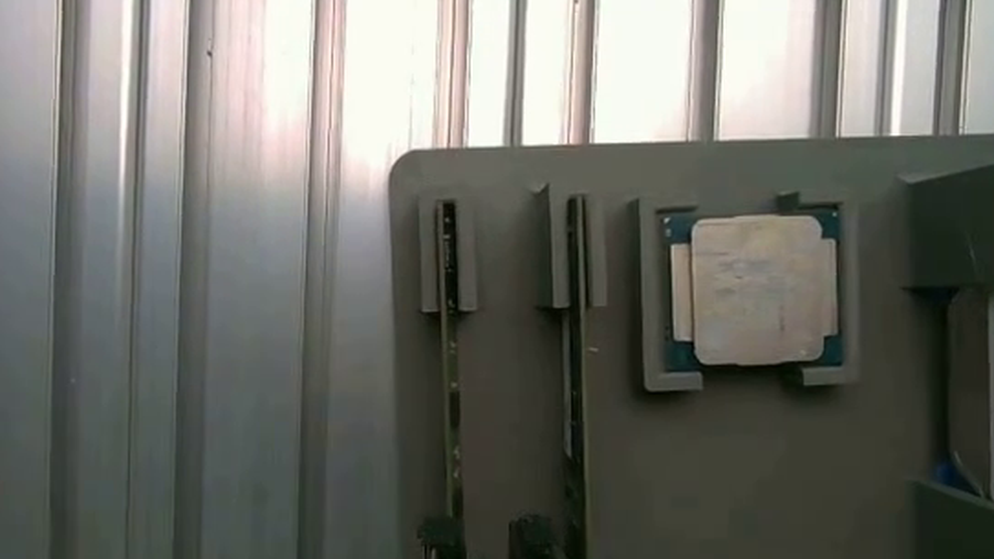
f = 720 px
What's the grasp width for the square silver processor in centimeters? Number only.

4.8

